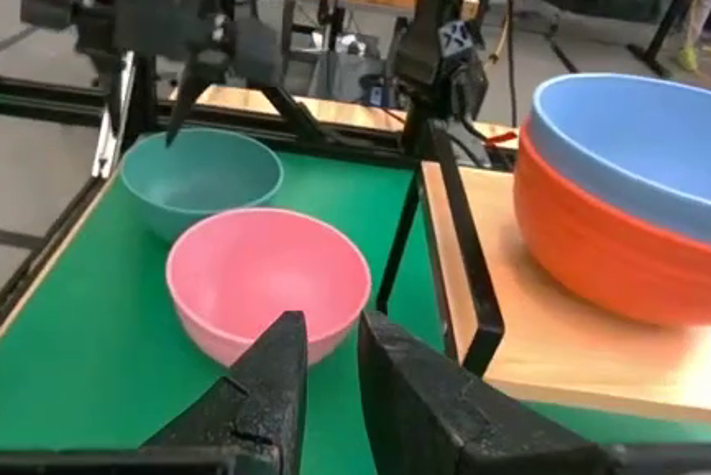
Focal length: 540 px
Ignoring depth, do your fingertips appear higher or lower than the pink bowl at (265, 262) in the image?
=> In the image, the fingertips appear lower than the pink bowl at (265, 262).
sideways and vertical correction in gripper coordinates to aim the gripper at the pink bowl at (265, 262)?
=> Go 3.6 cm left and 11.2 cm down.
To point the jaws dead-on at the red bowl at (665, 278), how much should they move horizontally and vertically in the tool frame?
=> Go 14.5 cm right and 3.2 cm down.
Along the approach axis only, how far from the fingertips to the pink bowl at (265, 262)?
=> Still 33.1 cm.
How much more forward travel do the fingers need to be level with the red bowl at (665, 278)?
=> 10.9 cm or so.
